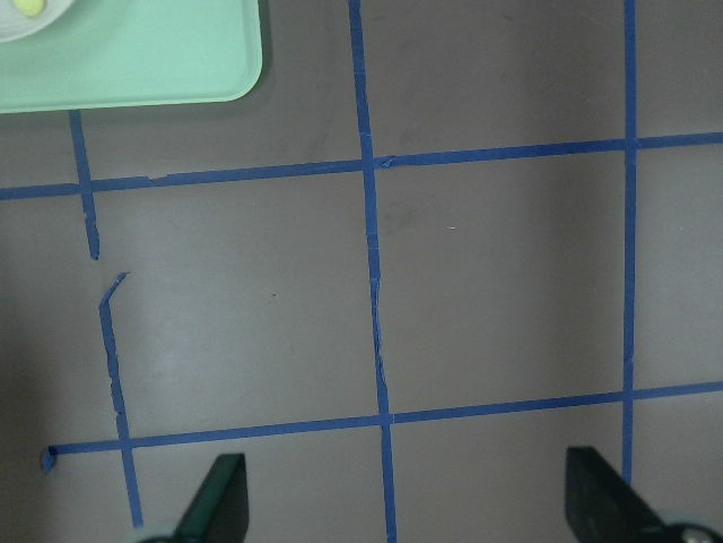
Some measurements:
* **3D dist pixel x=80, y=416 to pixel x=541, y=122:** 49 cm
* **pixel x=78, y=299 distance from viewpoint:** 46 cm
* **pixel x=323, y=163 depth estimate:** 45 cm
